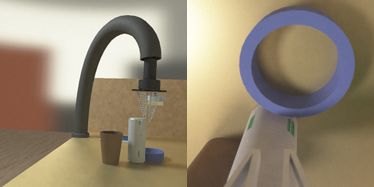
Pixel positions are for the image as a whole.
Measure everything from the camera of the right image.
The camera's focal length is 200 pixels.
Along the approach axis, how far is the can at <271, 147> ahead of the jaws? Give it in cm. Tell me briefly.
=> About 5.3 centimetres, forward only.
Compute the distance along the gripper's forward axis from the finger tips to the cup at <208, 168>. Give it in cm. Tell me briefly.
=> Something like 7.0 centimetres.
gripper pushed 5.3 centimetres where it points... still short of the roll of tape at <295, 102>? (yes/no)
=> yes
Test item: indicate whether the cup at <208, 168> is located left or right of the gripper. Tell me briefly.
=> The cup at <208, 168>? left.
